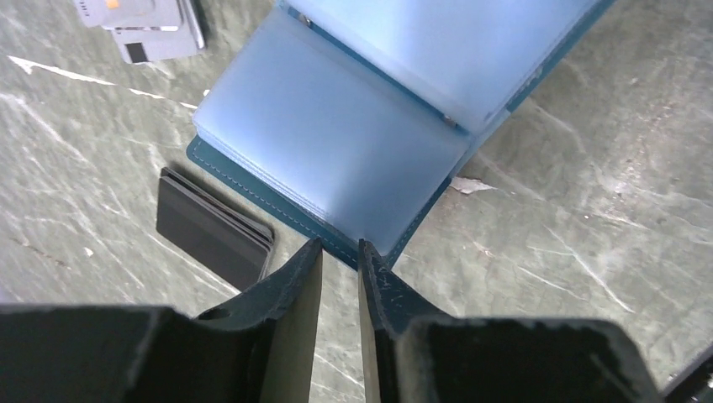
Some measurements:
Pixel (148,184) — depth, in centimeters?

roughly 25.6 cm

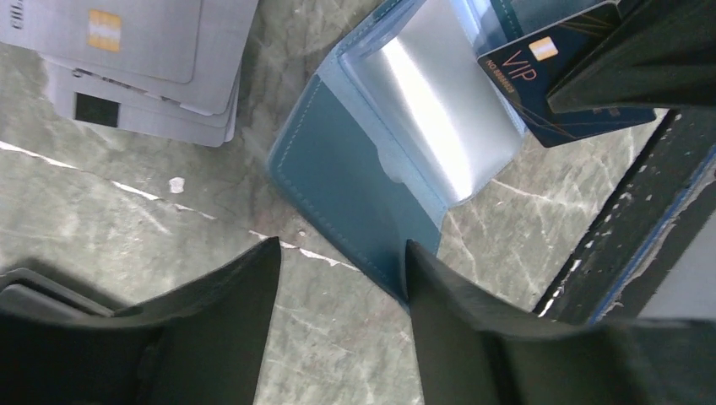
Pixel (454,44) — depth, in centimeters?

roughly 15.9 cm

